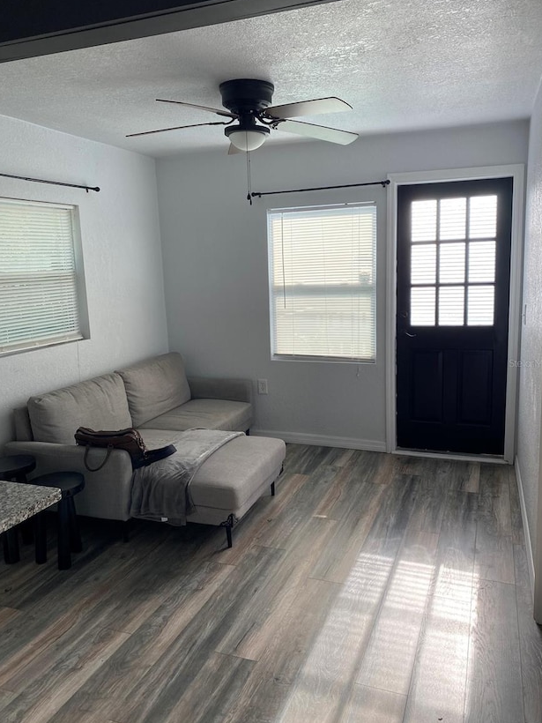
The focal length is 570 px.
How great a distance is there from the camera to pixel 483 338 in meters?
4.27

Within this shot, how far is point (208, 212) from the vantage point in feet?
16.1

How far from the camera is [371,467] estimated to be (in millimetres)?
4369

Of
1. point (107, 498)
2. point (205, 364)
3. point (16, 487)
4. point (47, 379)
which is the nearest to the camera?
point (16, 487)

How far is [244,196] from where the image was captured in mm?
4781

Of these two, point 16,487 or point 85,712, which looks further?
point 85,712

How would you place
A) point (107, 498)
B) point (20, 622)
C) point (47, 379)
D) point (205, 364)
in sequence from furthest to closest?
point (205, 364) → point (47, 379) → point (107, 498) → point (20, 622)

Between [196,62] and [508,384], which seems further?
[508,384]

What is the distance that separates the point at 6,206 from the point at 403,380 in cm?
311

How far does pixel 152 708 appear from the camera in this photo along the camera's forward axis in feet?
6.71

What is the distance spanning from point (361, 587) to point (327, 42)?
2501mm

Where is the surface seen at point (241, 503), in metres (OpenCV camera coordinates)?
(-0.16, 0.79, 3.15)

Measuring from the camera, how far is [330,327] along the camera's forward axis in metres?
4.75

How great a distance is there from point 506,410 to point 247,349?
2.17 m

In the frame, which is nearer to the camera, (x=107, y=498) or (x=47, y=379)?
(x=107, y=498)

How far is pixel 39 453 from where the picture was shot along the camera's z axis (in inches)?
132

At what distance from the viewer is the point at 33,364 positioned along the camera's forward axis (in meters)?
3.73

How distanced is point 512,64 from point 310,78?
3.21 feet

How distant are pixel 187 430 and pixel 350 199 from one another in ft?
7.20

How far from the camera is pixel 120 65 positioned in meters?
2.62

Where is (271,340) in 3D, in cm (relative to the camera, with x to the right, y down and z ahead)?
(0, -18, 492)

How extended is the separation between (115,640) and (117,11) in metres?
2.32

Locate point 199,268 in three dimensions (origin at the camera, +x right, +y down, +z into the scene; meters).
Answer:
(-0.63, -0.82, 5.03)
